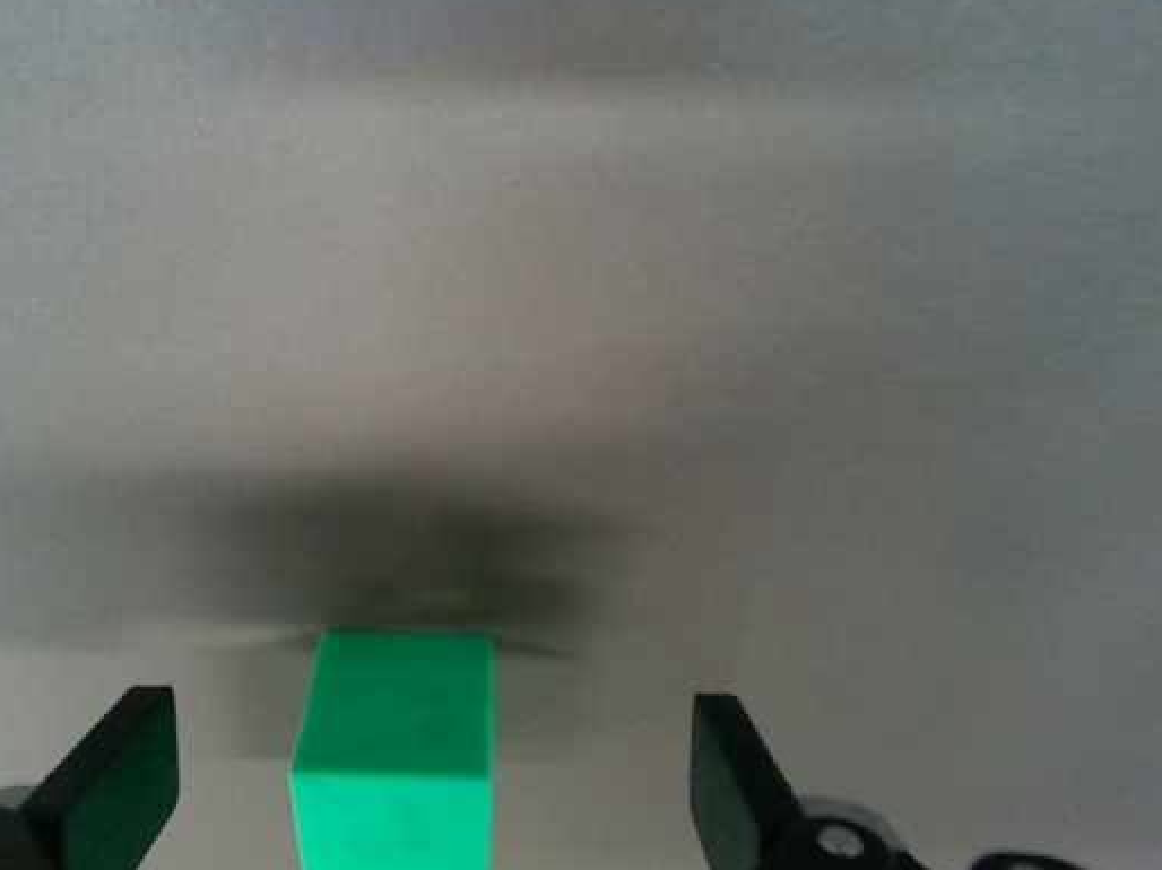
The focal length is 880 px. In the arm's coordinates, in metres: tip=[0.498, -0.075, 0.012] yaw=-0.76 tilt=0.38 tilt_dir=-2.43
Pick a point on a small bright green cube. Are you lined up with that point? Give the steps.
Small bright green cube: at (389, 778)
Spot straight below the gripper: (435, 747)
Error right in the picture ≈ -0.006 m
Error up in the picture ≈ 0.009 m (as if seen from straight overhead; perspective puts the point's pixel below the landing spot)
Picture right, in the arm's axes = (cos(yaw), sin(yaw)) = (cos(-0.76), sin(-0.76)) = (0.725, -0.689)
Picture up, in the arm's axes = (-sin(yaw), cos(yaw)) = (0.689, 0.725)
Move = error right × picture right + error up × picture up = -0.006 × (0.725, -0.689) + 0.009 × (0.689, 0.725) = (0.002, 0.011) m
New position = tip + move = (0.498, -0.075) + (0.002, 0.011) = (0.500, -0.064) m
Distance to move = √(0.002² + 0.011²) = 0.011 m
Lined up (within 0.02 m)? 0.011 < 0.02, so yes
